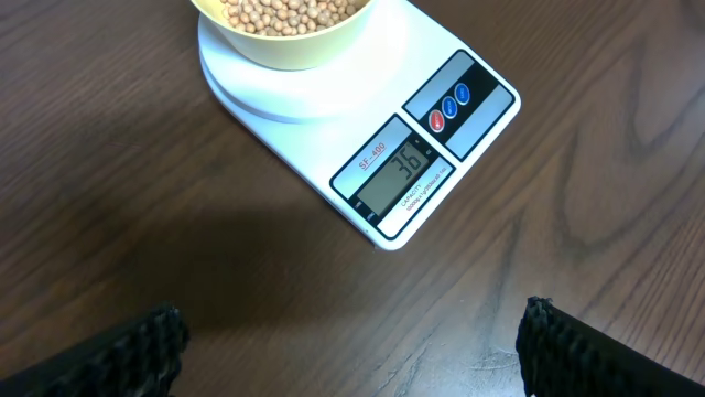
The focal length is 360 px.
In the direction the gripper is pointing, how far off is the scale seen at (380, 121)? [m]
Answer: That'd be 0.17 meters.
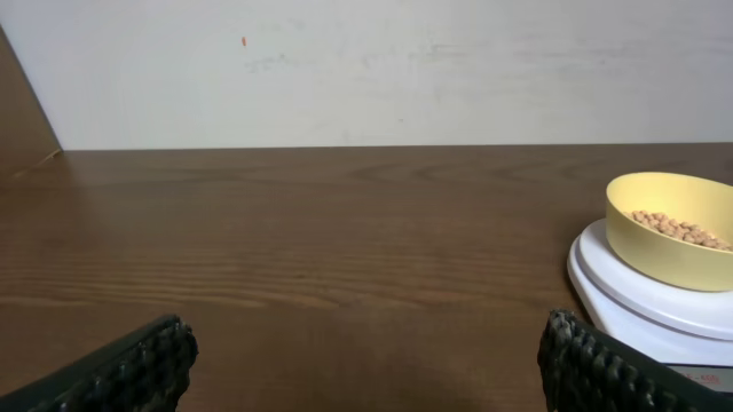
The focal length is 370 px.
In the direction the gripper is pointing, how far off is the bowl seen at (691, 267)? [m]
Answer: That'd be 0.15 meters.
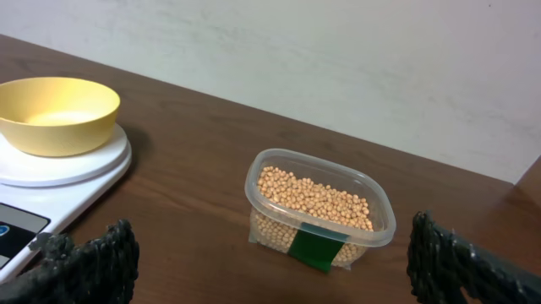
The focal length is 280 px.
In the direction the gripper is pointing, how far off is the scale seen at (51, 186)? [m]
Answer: That'd be 0.15 meters.
